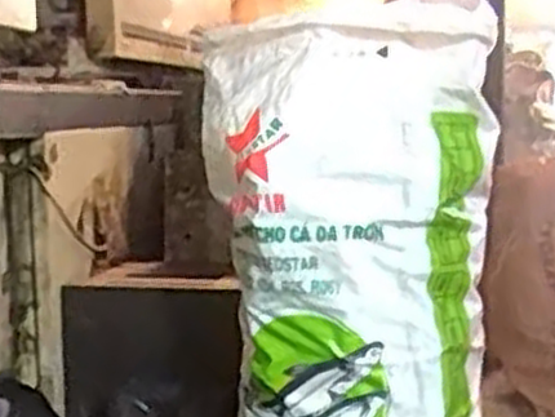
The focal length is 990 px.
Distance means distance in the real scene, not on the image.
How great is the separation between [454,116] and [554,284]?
3.653ft

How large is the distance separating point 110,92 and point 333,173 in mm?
1048

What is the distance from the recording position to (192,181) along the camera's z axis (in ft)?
7.159

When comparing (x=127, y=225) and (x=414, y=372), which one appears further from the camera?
(x=127, y=225)

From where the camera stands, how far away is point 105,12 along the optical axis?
230.6cm

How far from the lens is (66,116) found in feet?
5.816

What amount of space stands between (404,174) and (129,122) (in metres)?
1.017

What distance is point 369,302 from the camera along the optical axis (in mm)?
1288

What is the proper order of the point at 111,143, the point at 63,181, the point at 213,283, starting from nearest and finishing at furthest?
the point at 213,283 → the point at 63,181 → the point at 111,143

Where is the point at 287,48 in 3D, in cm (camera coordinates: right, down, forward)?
(1.3, -21.8, 134.9)

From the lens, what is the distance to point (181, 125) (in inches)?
87.75

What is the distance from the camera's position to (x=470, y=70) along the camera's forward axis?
1370mm

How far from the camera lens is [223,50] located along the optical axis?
1.433m

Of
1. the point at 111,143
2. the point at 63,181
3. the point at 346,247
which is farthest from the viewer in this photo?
the point at 111,143

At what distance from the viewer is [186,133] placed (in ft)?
7.165

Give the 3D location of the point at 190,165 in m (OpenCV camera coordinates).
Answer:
(-0.193, -0.094, 2.190)

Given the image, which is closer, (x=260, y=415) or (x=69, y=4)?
(x=260, y=415)

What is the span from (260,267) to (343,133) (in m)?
0.213

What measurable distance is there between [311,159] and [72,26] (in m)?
1.213

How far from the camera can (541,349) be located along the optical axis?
2.319 metres

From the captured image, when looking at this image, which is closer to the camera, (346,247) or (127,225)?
(346,247)

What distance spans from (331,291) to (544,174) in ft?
4.174

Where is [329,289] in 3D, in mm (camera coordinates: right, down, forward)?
(68, 106, 1278)
